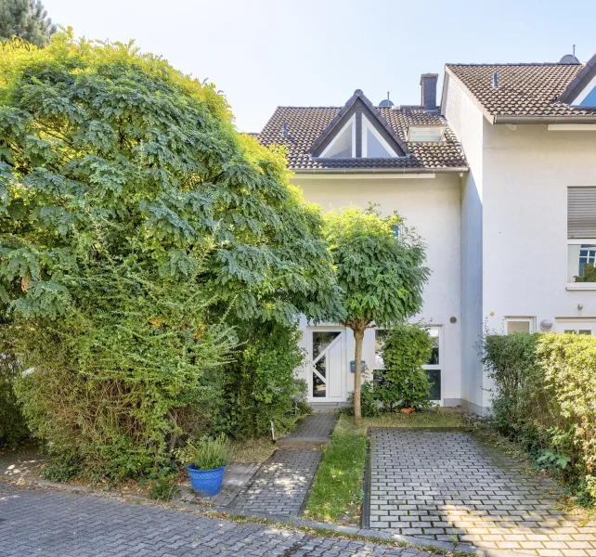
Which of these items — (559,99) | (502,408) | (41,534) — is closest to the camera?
(41,534)

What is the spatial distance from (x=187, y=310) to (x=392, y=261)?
4.96 m

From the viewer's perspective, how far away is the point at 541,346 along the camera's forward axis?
22.3 feet

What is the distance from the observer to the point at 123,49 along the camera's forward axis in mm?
6066

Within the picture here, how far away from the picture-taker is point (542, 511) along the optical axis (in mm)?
5391

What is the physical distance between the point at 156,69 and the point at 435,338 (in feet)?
30.3

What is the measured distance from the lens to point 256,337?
27.3 ft

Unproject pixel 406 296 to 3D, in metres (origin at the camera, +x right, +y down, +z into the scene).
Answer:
(2.32, 0.39, 9.20)

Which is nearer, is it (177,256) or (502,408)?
(177,256)

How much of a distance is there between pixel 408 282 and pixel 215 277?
4697 mm

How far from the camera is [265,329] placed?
8336 millimetres

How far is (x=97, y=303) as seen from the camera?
599 centimetres

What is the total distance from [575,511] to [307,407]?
6472 millimetres

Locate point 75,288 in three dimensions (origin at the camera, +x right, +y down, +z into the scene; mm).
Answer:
(-2976, 130, 5734)

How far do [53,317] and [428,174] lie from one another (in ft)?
30.5

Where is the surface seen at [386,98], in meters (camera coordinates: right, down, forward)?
(3.82, -7.74, 18.47)

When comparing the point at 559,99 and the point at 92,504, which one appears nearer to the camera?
the point at 92,504

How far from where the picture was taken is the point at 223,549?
4594 millimetres

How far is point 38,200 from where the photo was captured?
546 cm

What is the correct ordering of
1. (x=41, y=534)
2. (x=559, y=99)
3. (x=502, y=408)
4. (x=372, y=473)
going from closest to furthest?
(x=41, y=534) < (x=372, y=473) < (x=502, y=408) < (x=559, y=99)

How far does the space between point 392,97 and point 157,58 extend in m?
14.5

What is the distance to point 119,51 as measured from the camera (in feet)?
19.8

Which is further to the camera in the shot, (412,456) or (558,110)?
(558,110)
